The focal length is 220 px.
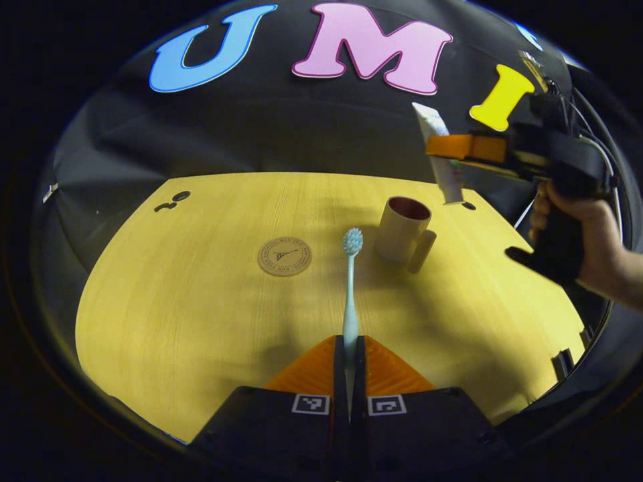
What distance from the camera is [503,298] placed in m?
0.263

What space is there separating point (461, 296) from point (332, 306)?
0.688 ft

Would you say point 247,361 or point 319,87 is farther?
point 319,87

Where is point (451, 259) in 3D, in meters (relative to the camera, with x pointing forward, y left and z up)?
(0.350, -0.243, -0.039)

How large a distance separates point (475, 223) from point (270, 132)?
61.2 cm

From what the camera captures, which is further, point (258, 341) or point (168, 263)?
point (168, 263)

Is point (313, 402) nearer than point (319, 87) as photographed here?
Yes

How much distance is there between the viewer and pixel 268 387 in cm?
7.7

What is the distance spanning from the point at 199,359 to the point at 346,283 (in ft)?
0.817

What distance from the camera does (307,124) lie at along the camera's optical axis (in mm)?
464

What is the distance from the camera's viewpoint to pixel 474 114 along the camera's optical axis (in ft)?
1.284

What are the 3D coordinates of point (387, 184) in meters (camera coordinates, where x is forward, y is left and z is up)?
(0.603, -0.194, 0.196)

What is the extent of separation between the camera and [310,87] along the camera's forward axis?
37.5 centimetres

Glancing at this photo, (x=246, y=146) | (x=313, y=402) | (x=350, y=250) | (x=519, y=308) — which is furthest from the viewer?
(x=246, y=146)

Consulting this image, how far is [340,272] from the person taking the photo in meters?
0.333

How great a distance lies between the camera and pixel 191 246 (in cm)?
35.5

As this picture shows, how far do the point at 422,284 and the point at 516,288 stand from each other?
215mm

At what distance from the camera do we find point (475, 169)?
533 mm

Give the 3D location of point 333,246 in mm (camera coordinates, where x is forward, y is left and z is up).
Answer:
(378, -20, -11)

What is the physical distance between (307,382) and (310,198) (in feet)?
1.524

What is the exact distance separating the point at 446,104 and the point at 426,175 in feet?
0.903

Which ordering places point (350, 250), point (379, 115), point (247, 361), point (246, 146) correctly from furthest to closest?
1. point (246, 146)
2. point (379, 115)
3. point (247, 361)
4. point (350, 250)

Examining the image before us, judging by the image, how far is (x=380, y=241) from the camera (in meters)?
0.353
